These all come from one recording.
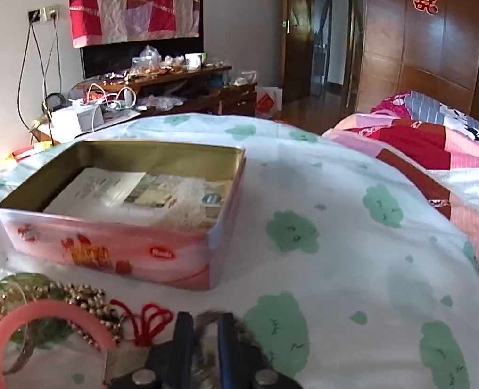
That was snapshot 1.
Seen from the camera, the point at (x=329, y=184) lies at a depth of thirty-two centimetres.
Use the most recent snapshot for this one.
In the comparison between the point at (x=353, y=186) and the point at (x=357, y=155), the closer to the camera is the point at (x=353, y=186).
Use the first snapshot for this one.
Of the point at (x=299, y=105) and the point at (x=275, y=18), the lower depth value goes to the point at (x=275, y=18).
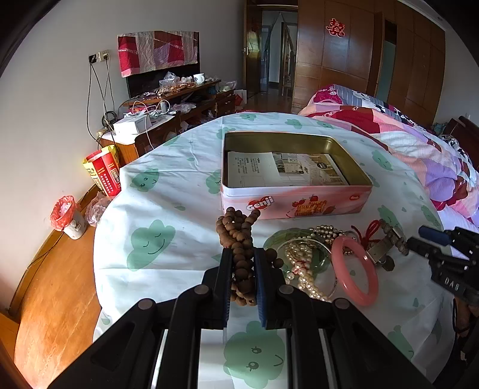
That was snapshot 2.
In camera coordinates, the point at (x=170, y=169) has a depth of twenty-eight centimetres.
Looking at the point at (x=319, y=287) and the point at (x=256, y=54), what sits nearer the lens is the point at (x=319, y=287).
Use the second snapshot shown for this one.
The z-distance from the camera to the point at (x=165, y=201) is twenty-two centimetres.
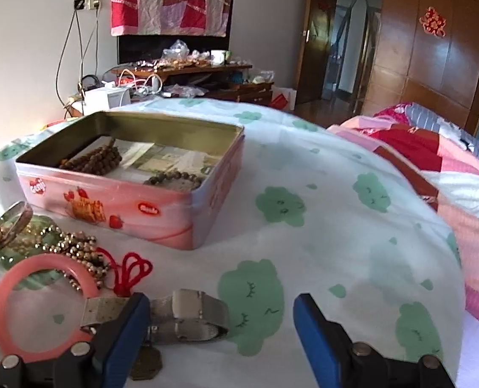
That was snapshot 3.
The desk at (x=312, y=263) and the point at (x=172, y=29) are one hundred sixty-eight centimetres apart.
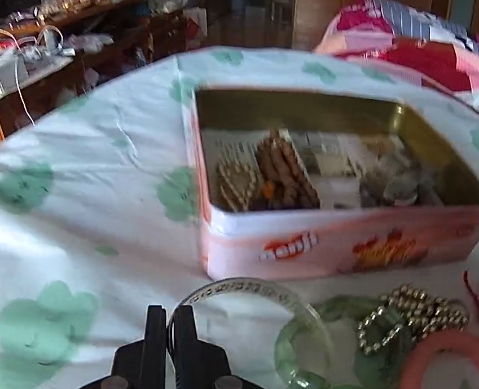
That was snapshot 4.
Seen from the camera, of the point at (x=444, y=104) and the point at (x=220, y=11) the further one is the point at (x=220, y=11).
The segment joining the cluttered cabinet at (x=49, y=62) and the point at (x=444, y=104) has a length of one hundred thirteen centimetres.
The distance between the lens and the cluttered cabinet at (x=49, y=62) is ninety-nine centimetres.
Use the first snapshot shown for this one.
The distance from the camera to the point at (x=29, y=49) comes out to one hundred four centimetres.
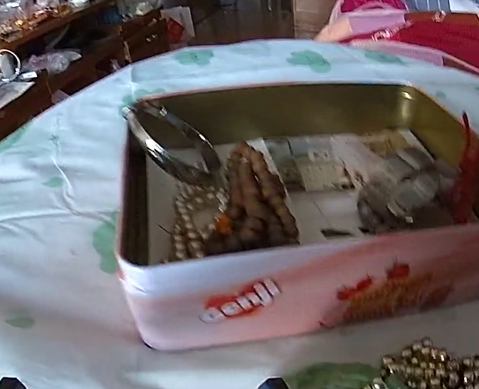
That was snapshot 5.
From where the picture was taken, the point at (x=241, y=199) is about nineteen centimetres away.
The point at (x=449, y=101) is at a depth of thirty-five centimetres.
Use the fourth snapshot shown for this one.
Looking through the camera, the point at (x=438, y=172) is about twenty-six centimetres away.
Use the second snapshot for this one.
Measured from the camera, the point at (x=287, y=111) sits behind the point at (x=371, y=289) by two hundred forty-six centimetres.
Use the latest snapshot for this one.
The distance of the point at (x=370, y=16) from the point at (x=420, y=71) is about sixty-three centimetres.
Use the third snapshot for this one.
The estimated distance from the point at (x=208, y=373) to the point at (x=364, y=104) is three hundred twenty centimetres.
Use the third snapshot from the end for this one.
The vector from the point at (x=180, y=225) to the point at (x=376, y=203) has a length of twenty-one centimetres.
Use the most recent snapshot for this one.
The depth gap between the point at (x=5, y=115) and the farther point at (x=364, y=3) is nineteen centimetres.
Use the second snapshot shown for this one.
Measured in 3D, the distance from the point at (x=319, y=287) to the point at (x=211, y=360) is twelve centimetres.
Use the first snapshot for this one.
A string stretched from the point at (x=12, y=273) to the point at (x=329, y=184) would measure thirty-three centimetres.
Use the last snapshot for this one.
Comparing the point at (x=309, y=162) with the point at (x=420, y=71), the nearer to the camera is the point at (x=309, y=162).
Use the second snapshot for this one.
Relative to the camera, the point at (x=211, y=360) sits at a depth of nine centimetres.
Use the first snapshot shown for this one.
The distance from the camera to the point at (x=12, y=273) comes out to eighteen centimetres.
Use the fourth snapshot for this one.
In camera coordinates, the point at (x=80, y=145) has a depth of twenty-five centimetres.
